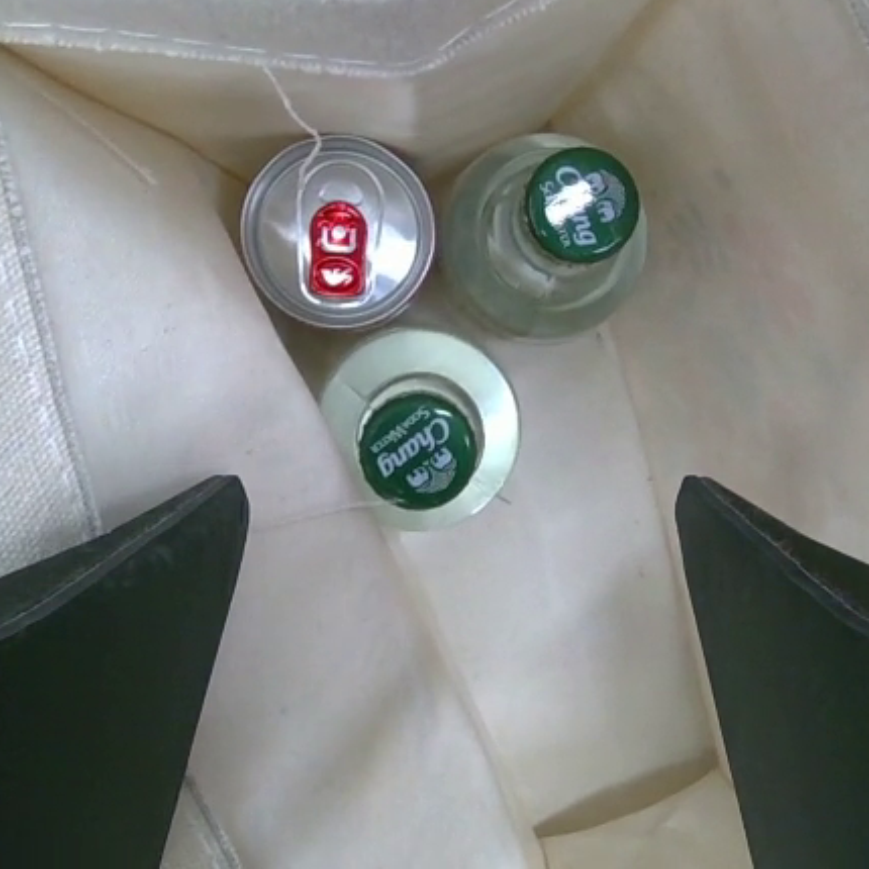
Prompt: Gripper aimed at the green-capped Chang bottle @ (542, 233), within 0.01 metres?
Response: No

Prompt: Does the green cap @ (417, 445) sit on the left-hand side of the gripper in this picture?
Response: Yes

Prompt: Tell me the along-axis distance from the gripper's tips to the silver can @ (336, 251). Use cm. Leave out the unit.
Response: 8.5

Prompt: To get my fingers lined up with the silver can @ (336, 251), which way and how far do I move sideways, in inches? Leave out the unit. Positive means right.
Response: -1.4

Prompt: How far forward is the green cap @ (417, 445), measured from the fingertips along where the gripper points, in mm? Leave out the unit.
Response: 27

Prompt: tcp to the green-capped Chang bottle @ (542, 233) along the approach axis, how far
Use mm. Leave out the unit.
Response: 65

